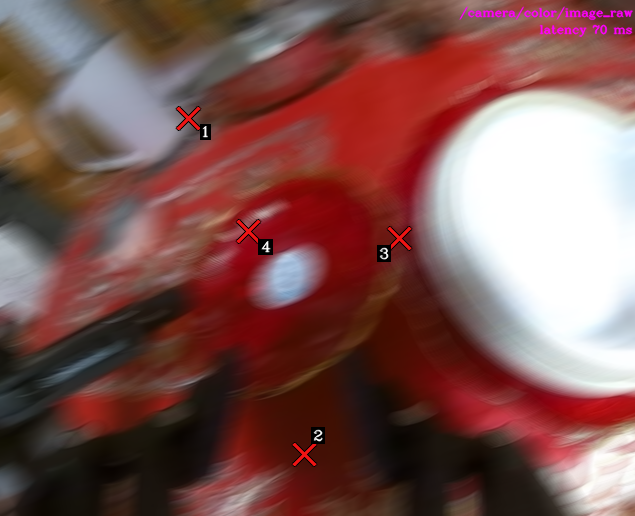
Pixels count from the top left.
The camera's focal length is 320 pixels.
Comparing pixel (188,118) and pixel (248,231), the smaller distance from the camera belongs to pixel (248,231).
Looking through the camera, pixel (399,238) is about 14.6 cm away.
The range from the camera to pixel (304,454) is 15.3 cm.
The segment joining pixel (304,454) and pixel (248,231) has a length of 16.1 cm.
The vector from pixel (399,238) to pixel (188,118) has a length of 47.4 cm.
